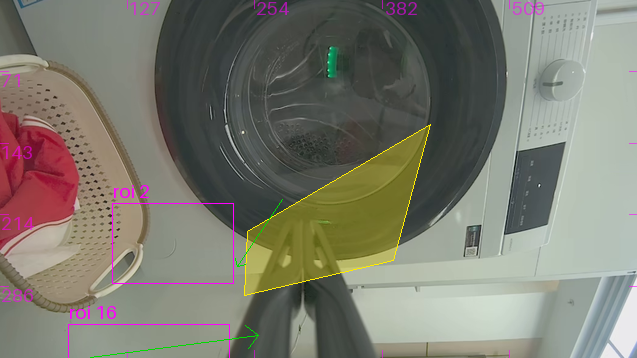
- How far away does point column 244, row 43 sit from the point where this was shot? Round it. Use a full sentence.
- The photo places point column 244, row 43 at a depth of 40 cm.
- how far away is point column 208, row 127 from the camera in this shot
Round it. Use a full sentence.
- Point column 208, row 127 has a depth from the camera of 42 cm.
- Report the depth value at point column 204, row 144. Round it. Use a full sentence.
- The depth of point column 204, row 144 is 42 cm.
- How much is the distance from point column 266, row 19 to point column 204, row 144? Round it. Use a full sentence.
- The real-world distance between point column 266, row 19 and point column 204, row 144 is approximately 18 cm.
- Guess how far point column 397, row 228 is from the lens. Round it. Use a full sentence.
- Relative to the camera, point column 397, row 228 sits at a depth of 44 cm.
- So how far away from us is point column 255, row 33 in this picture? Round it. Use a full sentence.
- The range from the camera to point column 255, row 33 is 40 cm.
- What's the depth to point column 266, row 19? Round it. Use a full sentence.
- The camera depth at point column 266, row 19 is 39 cm.
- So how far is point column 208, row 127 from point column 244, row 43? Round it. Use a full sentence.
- The actual distance between point column 208, row 127 and point column 244, row 43 is close to 12 cm.
